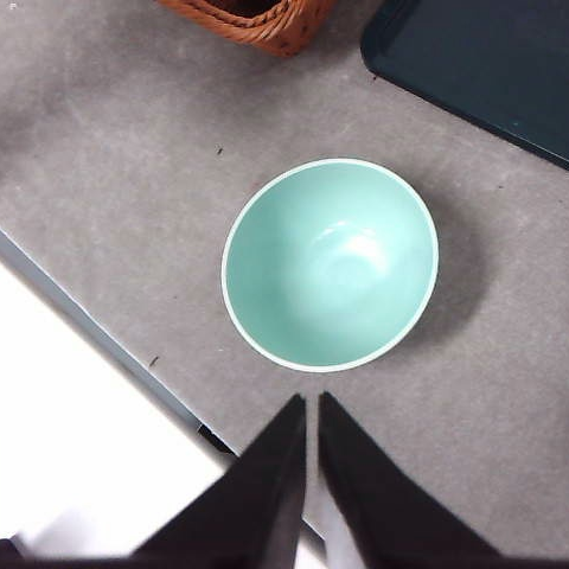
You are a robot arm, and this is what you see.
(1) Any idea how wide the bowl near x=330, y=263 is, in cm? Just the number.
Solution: 12.4
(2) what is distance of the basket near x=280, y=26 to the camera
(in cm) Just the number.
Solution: 33.3
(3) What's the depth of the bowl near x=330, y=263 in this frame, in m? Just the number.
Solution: 0.345
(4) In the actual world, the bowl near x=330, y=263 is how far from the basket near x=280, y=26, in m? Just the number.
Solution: 0.151
